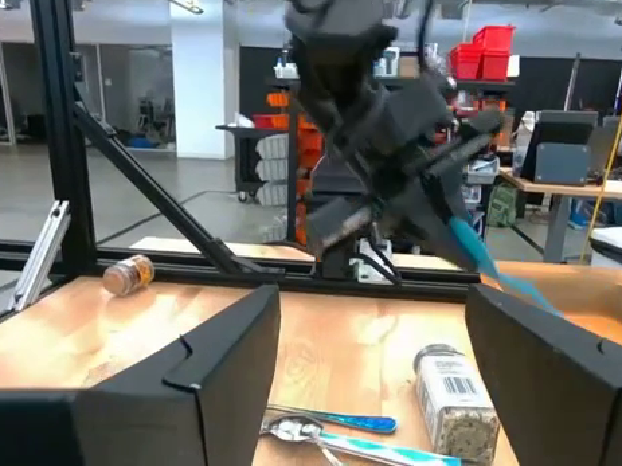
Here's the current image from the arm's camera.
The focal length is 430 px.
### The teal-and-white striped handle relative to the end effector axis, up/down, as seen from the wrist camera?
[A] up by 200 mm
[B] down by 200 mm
[B]

